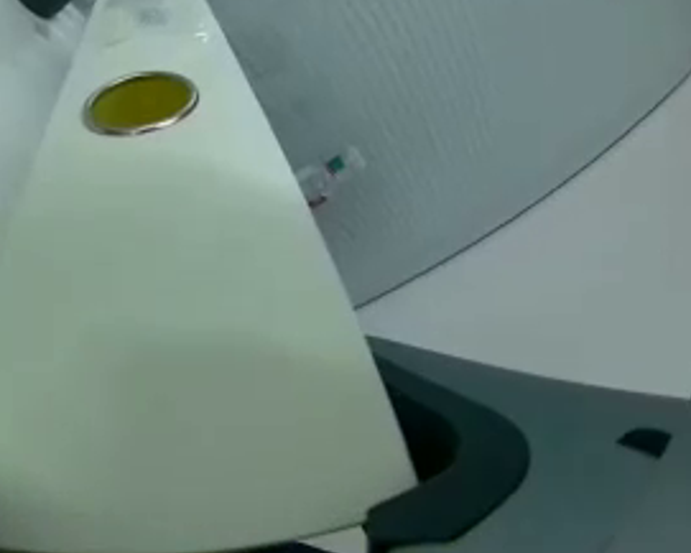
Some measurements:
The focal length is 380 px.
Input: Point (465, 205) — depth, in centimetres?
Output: 108.6 centimetres or so.
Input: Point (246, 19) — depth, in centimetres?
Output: It's 50.8 centimetres away.
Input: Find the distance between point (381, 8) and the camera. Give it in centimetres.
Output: Depth: 58.8 centimetres.
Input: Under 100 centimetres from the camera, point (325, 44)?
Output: Yes
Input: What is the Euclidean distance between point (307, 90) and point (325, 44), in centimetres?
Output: Looks like 8.9 centimetres.
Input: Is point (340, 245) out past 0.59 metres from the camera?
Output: Yes
